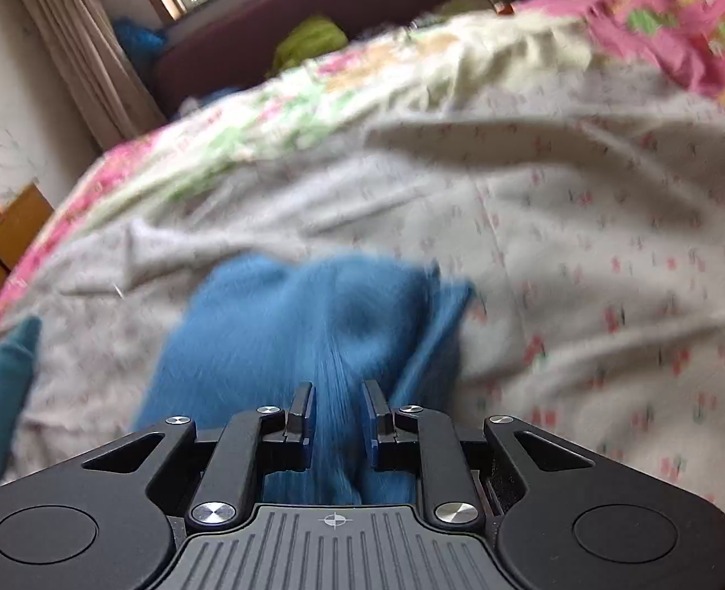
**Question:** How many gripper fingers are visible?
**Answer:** Two fingers.

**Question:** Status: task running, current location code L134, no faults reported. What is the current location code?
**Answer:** The current location code is L134.

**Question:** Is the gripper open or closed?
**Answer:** The gripper is open.

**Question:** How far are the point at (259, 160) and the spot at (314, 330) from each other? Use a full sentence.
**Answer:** The straight-line distance between the point at (259, 160) and the spot at (314, 330) is 14.8 inches.

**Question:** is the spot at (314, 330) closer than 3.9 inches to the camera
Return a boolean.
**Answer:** false

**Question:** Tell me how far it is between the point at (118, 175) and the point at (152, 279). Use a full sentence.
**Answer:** distance from the point at (118, 175) to the point at (152, 279) is roughly 31.4 inches

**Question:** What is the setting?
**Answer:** It looks like a bed or similar surface covered with patterned fabric in a room.

